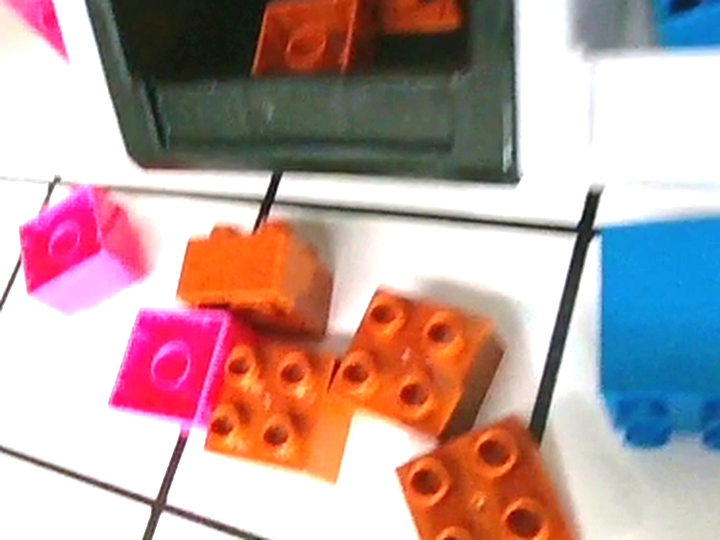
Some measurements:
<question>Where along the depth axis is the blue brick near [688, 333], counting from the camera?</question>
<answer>The camera is 152 millimeters from the blue brick near [688, 333].</answer>
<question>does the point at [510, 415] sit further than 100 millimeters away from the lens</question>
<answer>Yes.</answer>
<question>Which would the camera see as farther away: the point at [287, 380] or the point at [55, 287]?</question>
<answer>It's the point at [55, 287].</answer>
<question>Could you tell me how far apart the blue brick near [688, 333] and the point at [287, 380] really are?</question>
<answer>~93 millimeters</answer>
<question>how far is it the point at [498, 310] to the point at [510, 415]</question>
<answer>That's roughly 29 millimeters.</answer>
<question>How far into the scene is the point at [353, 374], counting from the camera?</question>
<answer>It's roughly 188 millimeters from the lens.</answer>
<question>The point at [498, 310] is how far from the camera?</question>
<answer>203 millimeters from the camera.</answer>
